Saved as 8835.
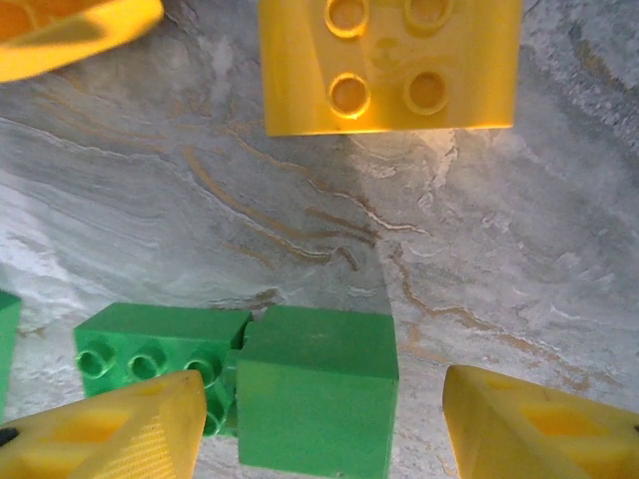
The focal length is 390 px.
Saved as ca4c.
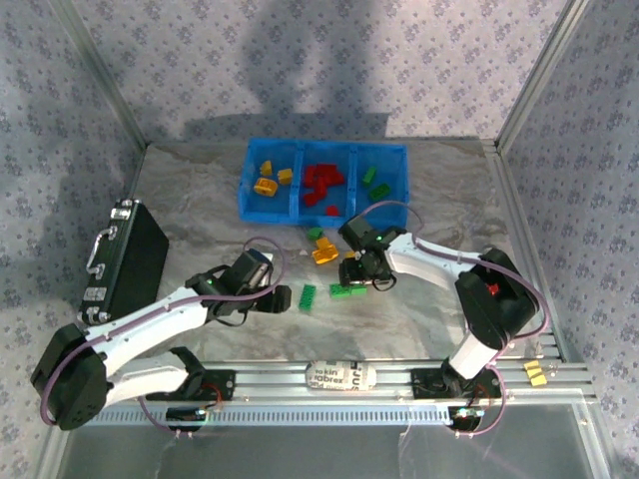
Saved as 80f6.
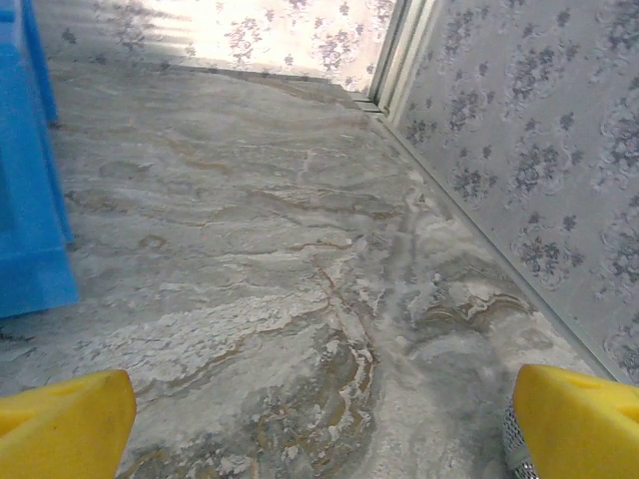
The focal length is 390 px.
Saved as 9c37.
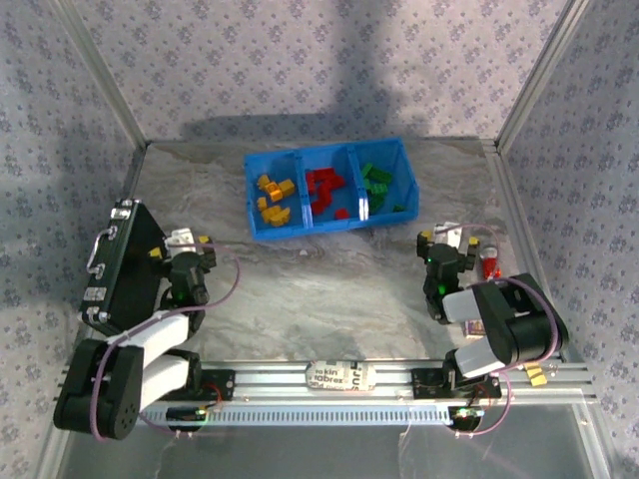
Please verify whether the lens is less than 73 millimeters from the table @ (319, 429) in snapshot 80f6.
No
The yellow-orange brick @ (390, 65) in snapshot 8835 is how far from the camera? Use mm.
81
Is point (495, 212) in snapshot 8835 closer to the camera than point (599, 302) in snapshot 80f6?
Yes
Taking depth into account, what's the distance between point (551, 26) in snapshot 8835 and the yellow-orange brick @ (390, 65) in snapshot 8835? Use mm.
45
